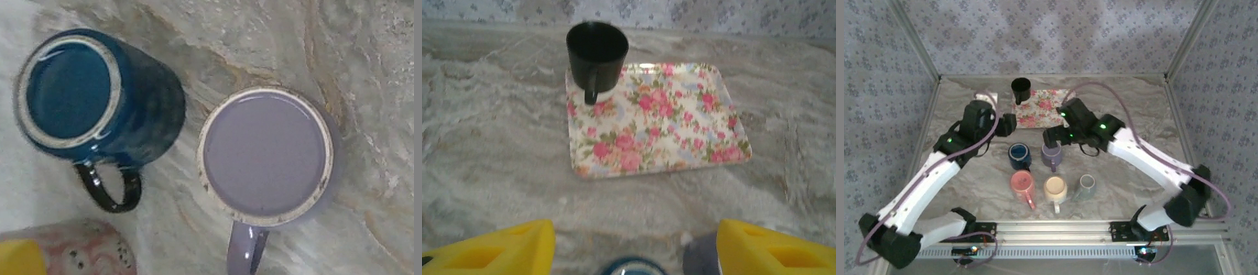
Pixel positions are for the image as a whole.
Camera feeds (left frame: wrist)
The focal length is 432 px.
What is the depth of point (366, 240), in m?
0.288
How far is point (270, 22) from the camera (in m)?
0.332
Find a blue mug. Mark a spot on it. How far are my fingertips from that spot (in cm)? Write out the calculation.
Where the fingertips would meet: pixel (256, 257), depth ≈ 9.3 cm
Blue mug: pixel (96, 100), depth ≈ 25.5 cm
Forward = object depth - fingertip depth = 25.5 - 9.3 = 16.2 cm
Right of the fingertips ≈ -9.3 cm
Down from the fingertips ≈ -3.2 cm
Total distance = √(forward² + right² + down²) = √(16.2² + (-9.3)² + (-3.2)²) = 19.0 cm
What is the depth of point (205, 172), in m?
0.231
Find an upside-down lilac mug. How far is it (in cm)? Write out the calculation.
Location: (264, 156)
Edges: (201, 129), (301, 216)
Size in the image = √((301 - 201)² + (216 - 129)²) = 133 px
True size ≈ 7.0 cm
Depth = focal length · true size / size in the image = 432 · 7.0 / 133 = 22.7 cm
